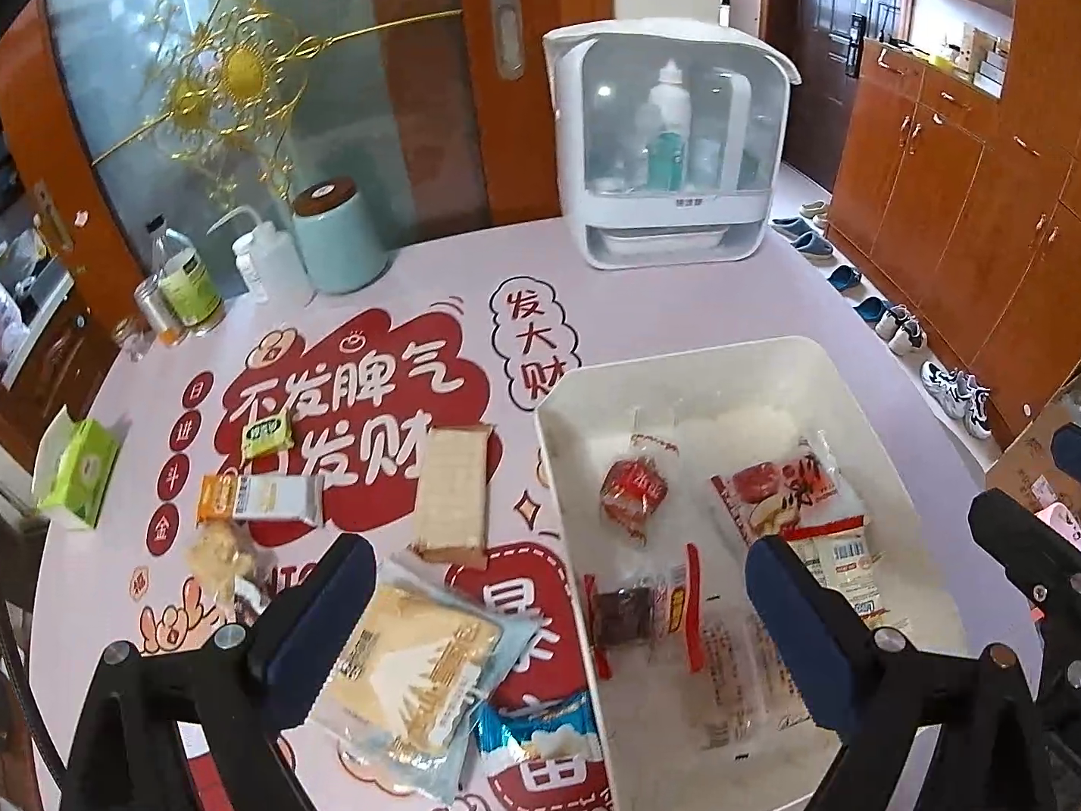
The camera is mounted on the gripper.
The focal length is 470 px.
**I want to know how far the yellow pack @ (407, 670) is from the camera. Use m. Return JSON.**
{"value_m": 0.254}

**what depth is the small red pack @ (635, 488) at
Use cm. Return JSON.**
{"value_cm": 32.7}

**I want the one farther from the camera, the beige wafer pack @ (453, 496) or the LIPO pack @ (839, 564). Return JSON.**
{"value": "beige wafer pack"}

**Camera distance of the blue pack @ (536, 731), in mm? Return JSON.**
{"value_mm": 232}

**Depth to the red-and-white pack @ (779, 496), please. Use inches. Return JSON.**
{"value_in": 12.1}

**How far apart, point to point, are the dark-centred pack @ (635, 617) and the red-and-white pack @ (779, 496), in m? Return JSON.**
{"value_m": 0.135}

